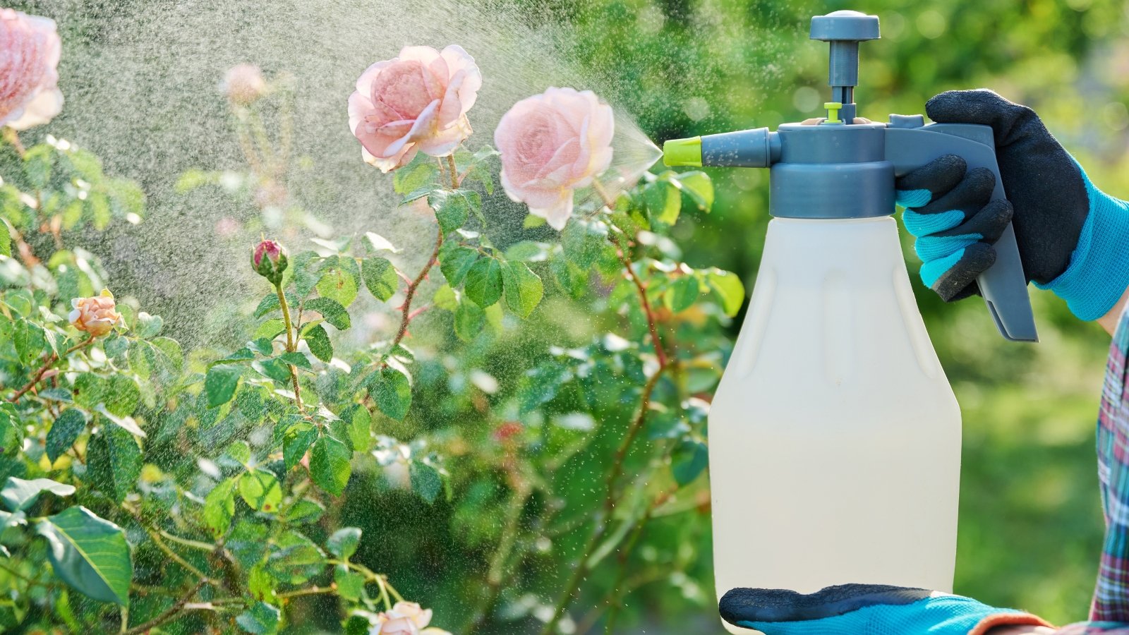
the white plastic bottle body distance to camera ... 74.6 cm
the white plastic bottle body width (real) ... 12.0 cm
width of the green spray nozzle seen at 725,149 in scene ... 1.6 cm
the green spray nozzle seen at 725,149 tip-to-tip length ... 5.6 cm
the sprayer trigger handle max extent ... 11.9 cm
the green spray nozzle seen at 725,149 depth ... 76.7 cm
